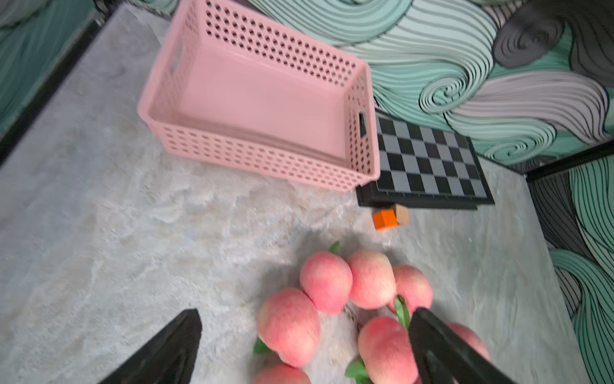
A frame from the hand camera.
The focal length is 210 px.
What's the z-distance of the spot at pixel x=328, y=231 from the camera? No need to be exact. Write numbers in words. Fifteen inches
depth from camera for the spot at pixel x=145, y=139
No need to be exact. Write numbers in words. Thirteen inches
The spot at pixel x=475, y=156 is it farther from camera than the spot at pixel x=51, y=24? Yep
Which is the more distant of the spot at pixel x=427, y=80 and the spot at pixel x=148, y=17? The spot at pixel x=427, y=80
How far away from the viewer does the spot at pixel x=421, y=39 sit? No need to be exact. Write numbers in words. Seventeen inches
The spot at pixel x=145, y=139 to the spot at pixel x=421, y=39, how far? No need to be exact. Write numbers in words. Twenty-one inches
